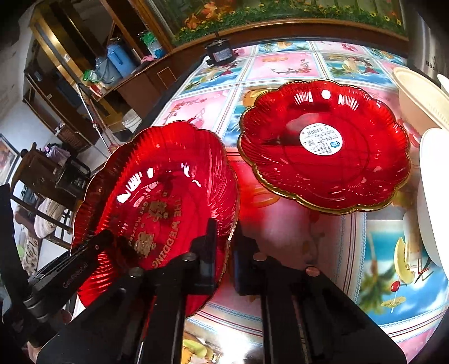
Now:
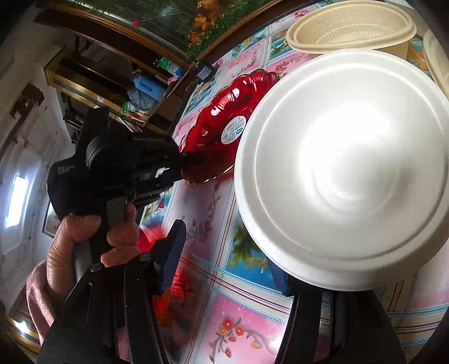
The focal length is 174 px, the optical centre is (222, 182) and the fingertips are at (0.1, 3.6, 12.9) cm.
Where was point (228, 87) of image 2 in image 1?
[312, 83]
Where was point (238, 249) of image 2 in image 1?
[367, 299]
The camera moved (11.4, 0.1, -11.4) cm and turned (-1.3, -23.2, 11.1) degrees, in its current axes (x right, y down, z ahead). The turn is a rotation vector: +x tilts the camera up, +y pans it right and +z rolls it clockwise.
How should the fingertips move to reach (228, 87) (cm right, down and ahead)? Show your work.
Match in image 1: (312, 83)
Lens distortion: too large to triangulate
Depth ≈ 20.8 cm
Right of the camera ≈ 0.9 cm
Down from the camera ≈ -12.9 cm
Offset = (right, down, depth) - fingertips = (0.9, -12.9, 20.8) - (0.1, 3.6, 12.9) = (0.8, -16.5, 7.9) cm
Would the fingertips close on that exact spot? no
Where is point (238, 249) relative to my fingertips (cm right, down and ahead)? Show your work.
Match in image 1: (367, 299)
Lens distortion: too large to triangulate
Depth ≈ 13.3 cm
Right of the camera ≈ 1.3 cm
Down from the camera ≈ 5.4 cm
Offset = (right, down, depth) - fingertips = (1.3, 5.4, 13.3) - (0.1, 3.6, 12.9) = (1.2, 1.8, 0.4) cm
Would the fingertips close on that exact spot? maybe
